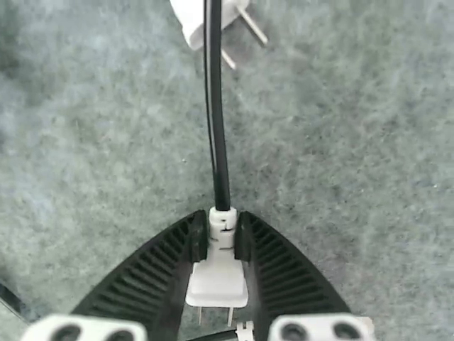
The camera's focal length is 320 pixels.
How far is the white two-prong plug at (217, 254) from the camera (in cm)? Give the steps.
Actual span ≈ 3.8 cm
Edge pixels: (217, 210), (217, 307)
Apparent span = 307 - 210 = 97 px
Depth = focal length × actual span / apparent span = 320 × 3.8 / 97 = 12.5 cm
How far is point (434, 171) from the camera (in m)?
0.14
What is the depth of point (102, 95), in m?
0.12
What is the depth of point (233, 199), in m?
0.13
